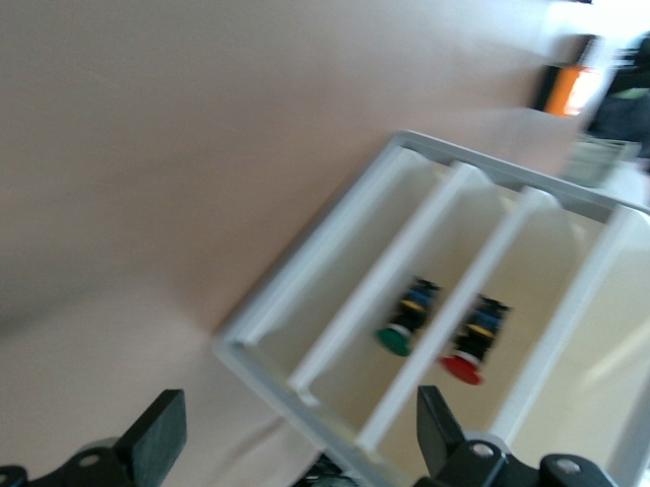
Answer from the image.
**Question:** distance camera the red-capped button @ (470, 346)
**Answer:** Estimated at 0.348 metres.

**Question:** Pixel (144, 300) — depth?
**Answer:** Somewhere near 0.267 metres.

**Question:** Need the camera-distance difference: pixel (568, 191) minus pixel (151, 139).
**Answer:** 0.103 metres behind.

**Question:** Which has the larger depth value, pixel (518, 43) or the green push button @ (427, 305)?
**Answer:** Pixel (518, 43) is further away.

